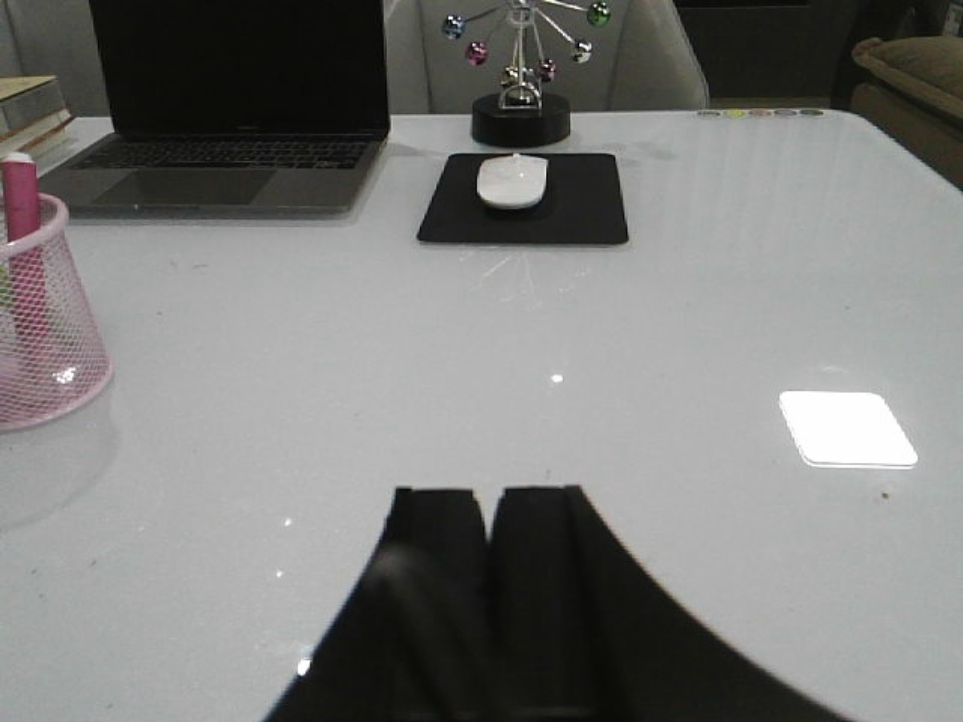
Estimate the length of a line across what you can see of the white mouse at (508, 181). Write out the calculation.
True size: about 5.7 cm
Opposite edges: (477, 181), (545, 181)
Size in pixels = 545 - 477 = 68 px
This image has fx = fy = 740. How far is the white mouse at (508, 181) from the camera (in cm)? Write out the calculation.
Depth = focal length * true size / size in pixels = 740 * 5.7 / 68 = 62.0 cm
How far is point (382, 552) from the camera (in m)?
0.096
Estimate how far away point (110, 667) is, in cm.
27.4
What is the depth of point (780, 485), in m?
0.344
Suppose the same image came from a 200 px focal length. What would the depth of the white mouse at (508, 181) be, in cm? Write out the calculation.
Depth = focal length * true size / size in pixels = 200 * 5.7 / 68 = 16.8 cm
